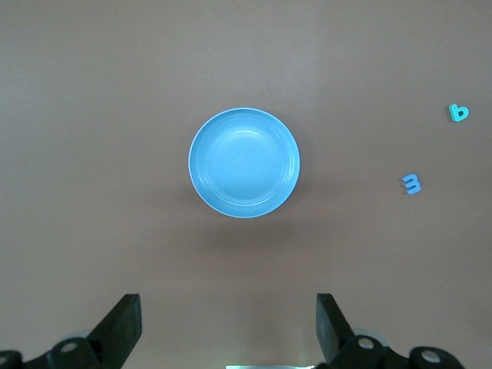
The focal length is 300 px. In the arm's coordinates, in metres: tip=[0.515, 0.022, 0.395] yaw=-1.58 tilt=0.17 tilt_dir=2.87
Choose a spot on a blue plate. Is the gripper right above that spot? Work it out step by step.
Blue plate: pixel (243, 161)
Going straight down, the gripper lands at: (252, 167)
Error right in the picture ≈ -0.015 m
Error up in the picture ≈ 0.012 m
Picture right, in the arm's axes = (cos(yaw), sin(yaw)) = (cos(-1.58), sin(-1.58)) = (-0.009, -1.000)
Picture up, in the arm's axes = (-sin(yaw), cos(yaw)) = (1.000, -0.009)
Move = error right × picture right + error up × picture up = -0.015 × (-0.009, -1.000) + 0.012 × (1.000, -0.009) = (0.012, 0.015) m
Target = tip + move = (0.515, 0.022) + (0.012, 0.015) = (0.527, 0.037) m
Length of the move = √(0.012² + 0.015²) = 0.019 m
Lined up (within 0.02 m)? 0.019 < 0.02, so yes
